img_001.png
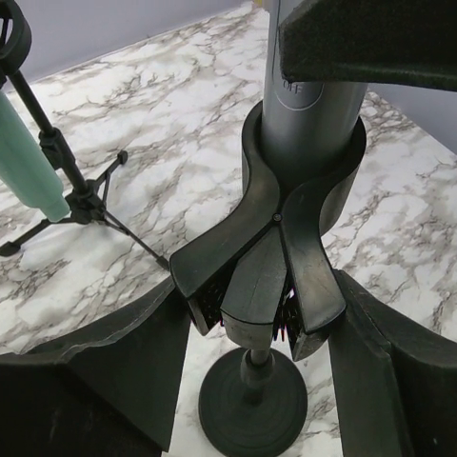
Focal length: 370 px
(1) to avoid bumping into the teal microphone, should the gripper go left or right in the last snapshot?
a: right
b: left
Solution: a
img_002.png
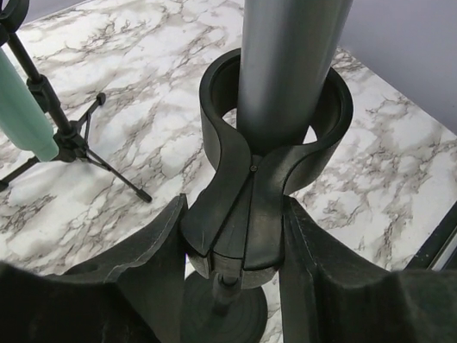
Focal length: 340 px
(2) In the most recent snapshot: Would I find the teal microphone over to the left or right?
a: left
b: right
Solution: a
